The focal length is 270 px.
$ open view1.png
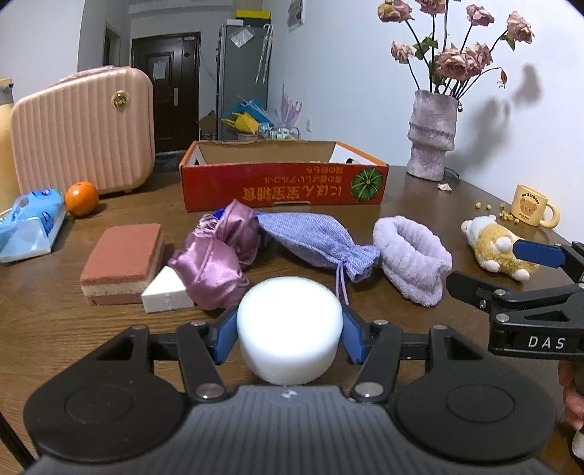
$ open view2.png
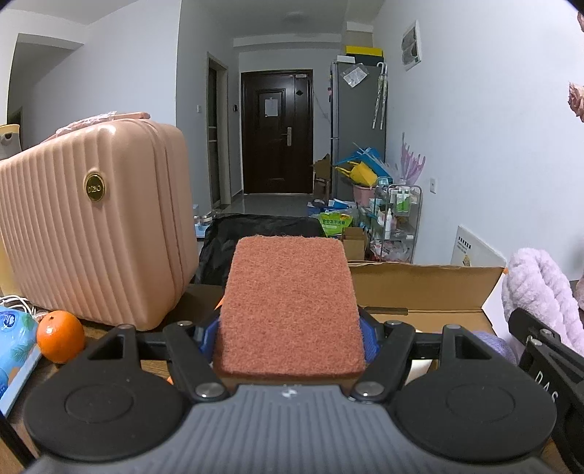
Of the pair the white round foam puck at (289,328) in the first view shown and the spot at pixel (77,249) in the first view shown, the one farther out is the spot at pixel (77,249) in the first view shown.
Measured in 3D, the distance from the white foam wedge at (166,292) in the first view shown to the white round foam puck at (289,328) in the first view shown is 13.0 centimeters.
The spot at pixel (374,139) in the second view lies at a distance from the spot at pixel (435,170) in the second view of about 126.0 centimeters.
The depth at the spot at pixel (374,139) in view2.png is 255.4 centimeters.
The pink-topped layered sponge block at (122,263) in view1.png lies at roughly 21.2 centimeters from the camera.
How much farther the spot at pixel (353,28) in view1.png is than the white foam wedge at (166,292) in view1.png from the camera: 93.0 centimeters.
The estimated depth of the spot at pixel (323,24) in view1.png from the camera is 140.0 centimeters.
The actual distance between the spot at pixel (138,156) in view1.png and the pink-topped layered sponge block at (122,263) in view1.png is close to 29.3 centimeters.
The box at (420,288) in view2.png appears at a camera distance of 30.6 centimeters.
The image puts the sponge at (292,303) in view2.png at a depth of 12.6 centimeters.
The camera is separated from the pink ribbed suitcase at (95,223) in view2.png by 21.5 centimeters.
